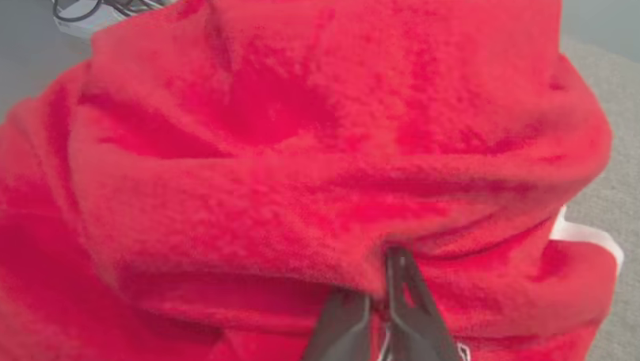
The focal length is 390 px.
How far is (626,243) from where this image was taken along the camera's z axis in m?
0.148

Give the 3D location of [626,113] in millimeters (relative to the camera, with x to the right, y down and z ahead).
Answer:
(184, -42, 211)

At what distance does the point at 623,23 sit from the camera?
1.410 ft

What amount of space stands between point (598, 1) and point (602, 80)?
0.299m

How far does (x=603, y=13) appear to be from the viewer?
0.445m

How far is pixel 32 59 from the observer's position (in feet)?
3.136

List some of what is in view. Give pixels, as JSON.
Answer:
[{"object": "red garment", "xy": [321, 142]}]

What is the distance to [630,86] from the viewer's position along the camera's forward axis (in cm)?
23.5

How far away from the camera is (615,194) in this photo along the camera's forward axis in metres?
0.167

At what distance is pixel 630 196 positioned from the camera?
0.548 feet

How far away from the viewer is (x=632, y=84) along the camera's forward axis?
0.239 meters

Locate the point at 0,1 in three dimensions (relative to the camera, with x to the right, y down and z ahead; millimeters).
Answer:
(-775, -432, 1098)
